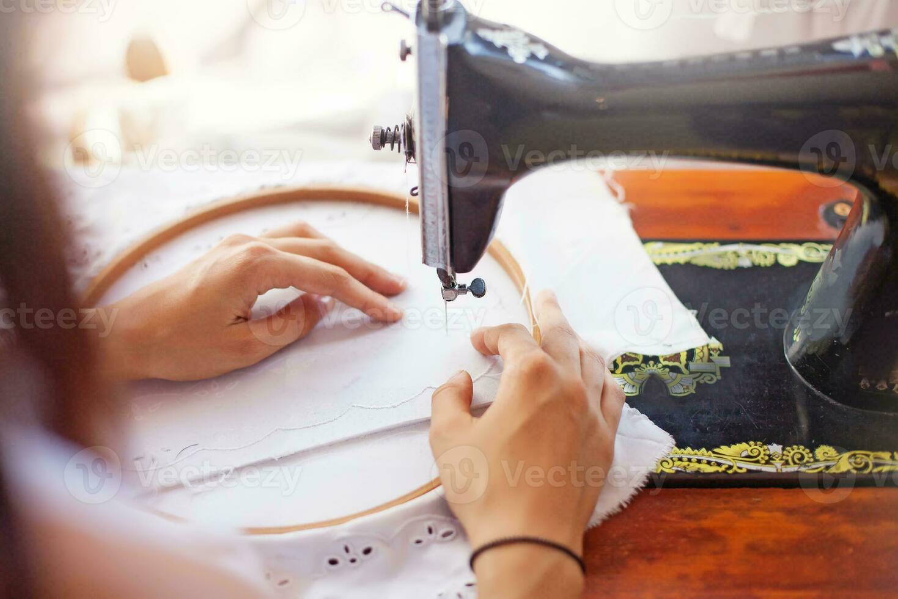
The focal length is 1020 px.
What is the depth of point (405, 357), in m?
0.55
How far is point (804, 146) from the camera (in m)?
0.48
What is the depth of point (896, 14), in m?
0.78
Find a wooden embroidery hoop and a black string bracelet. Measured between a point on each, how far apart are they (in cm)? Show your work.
Wooden embroidery hoop: at (268, 201), depth: about 63.8 cm
Black string bracelet: at (530, 541), depth: about 46.3 cm
Gap across the image: about 22.8 cm
Depth gap = 63.8 - 46.3 = 17.5 cm
Distance = sqrt(gap across the image^2 + depth gap^2) = sqrt(22.8^2 + 17.5^2) = 28.7 cm
